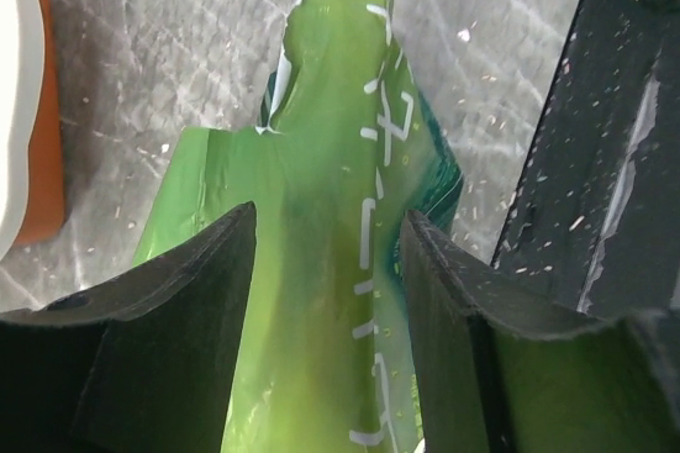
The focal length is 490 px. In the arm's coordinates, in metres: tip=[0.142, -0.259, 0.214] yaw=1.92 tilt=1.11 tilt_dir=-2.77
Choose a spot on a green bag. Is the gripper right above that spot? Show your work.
Green bag: pixel (344, 151)
Where the gripper would land: (329, 218)
Error right in the picture ≈ 0.005 m
Error up in the picture ≈ 0.022 m
Picture right, in the arm's axes = (cos(yaw), sin(yaw)) = (cos(1.92), sin(1.92)) = (-0.342, 0.940)
Picture up, in the arm's axes = (-sin(yaw), cos(yaw)) = (-0.940, -0.342)
Move = error right · picture right + error up · picture up = 0.005 · (-0.342, 0.940) + 0.022 · (-0.940, -0.342) = (-0.022, -0.003) m
Target = tip + move = (0.142, -0.259) + (-0.022, -0.003) = (0.120, -0.262) m
Distance to move = √((-0.022)² + (-0.003)²) = 0.022 m
Lined up (within 0.02 m)? 0.022 ≥ 0.02, so no
